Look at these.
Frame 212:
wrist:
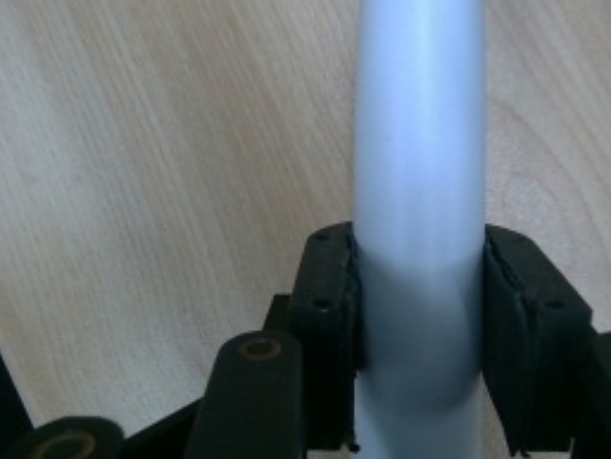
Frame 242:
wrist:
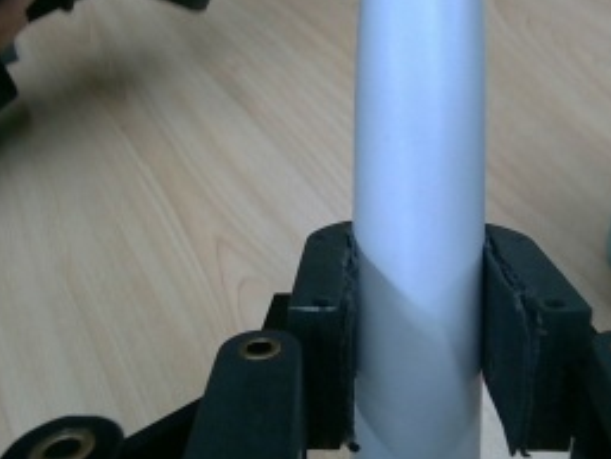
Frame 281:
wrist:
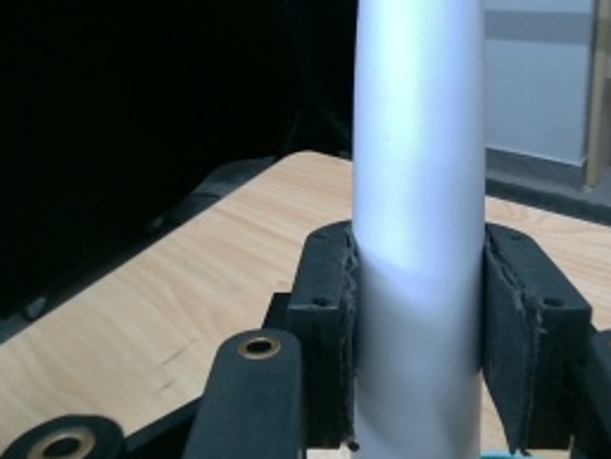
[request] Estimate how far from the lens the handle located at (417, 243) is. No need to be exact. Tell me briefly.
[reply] Estimated at 0.09 m.
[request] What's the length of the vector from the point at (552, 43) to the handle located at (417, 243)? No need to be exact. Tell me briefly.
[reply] Around 1.30 m, point to point.
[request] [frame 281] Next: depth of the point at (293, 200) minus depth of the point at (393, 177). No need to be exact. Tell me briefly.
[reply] Something like 0.44 m.
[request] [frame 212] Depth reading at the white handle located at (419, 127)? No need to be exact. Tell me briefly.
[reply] Its depth is about 0.09 m.
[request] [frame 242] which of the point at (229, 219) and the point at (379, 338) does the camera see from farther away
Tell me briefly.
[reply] the point at (229, 219)
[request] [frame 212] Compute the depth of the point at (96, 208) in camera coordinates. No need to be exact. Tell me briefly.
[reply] 0.13 m, roughly.
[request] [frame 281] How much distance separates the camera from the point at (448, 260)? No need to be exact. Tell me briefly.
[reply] I'd estimate 0.09 m.
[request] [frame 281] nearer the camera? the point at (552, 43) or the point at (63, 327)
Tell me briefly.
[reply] Looks like the point at (63, 327).
